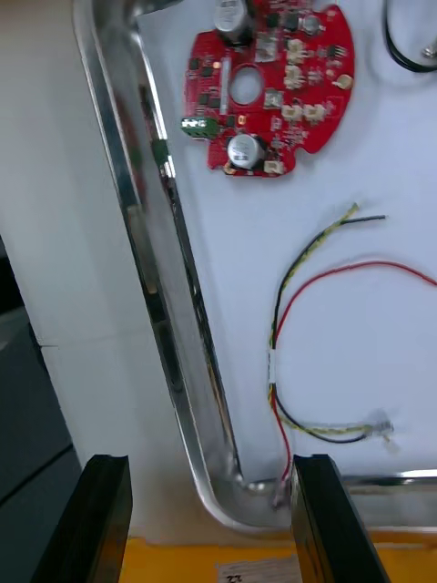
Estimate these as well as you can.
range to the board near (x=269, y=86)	18.0 cm.
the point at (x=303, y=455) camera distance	23.7 cm.
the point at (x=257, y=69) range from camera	18.0 cm.
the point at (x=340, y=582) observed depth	6.5 cm.
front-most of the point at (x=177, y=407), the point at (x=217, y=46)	The point at (x=217, y=46).
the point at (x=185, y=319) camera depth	21.4 cm.
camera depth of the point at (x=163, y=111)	20.6 cm.
